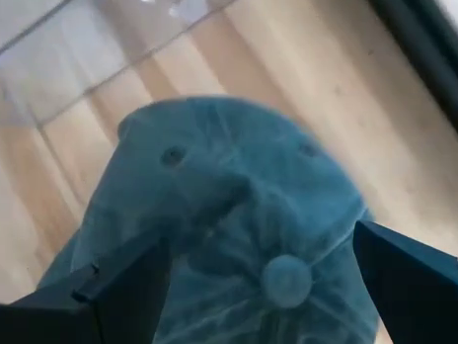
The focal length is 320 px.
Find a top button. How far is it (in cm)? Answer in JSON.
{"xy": [285, 279], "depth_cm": 11.2}
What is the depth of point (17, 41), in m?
0.240
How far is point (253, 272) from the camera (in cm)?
11.4
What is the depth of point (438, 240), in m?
0.183
